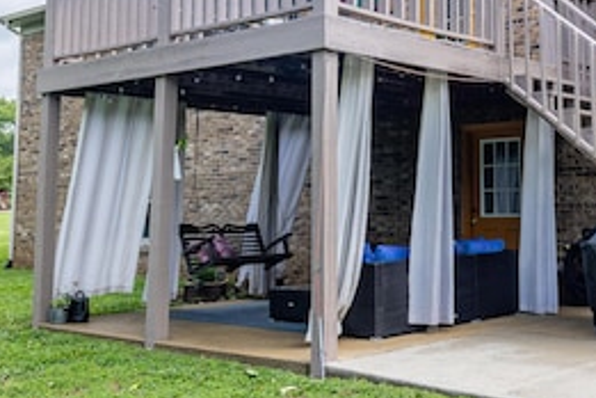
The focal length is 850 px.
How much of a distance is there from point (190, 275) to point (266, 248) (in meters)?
1.33

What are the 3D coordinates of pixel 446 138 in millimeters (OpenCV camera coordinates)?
(1324, -537, 7521)

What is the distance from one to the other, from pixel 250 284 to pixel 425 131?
4.13m

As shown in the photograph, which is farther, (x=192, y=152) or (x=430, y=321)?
(x=192, y=152)

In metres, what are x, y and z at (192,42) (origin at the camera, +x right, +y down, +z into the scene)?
(-0.87, -1.34, 7.41)

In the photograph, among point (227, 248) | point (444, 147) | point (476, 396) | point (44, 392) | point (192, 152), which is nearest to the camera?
point (476, 396)

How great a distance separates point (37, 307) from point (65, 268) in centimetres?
58

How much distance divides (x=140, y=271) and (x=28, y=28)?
5.61 meters

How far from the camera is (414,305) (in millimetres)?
7601

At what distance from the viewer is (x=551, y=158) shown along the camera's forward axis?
8.36 meters

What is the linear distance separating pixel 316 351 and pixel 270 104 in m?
4.09

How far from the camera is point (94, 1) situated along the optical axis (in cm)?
858

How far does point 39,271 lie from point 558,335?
5.08 meters

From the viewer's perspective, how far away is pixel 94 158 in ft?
29.3

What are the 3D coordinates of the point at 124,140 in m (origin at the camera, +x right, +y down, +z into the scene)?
(-1.69, -0.60, 8.93)

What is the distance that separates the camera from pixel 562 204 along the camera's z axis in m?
9.49

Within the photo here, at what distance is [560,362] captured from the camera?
605 centimetres

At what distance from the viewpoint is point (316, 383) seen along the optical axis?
234 inches

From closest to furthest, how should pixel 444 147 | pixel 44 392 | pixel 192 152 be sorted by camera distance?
pixel 44 392, pixel 444 147, pixel 192 152

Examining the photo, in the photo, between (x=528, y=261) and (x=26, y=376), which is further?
(x=528, y=261)

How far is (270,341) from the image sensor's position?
739 cm

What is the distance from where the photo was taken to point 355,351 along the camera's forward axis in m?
6.81
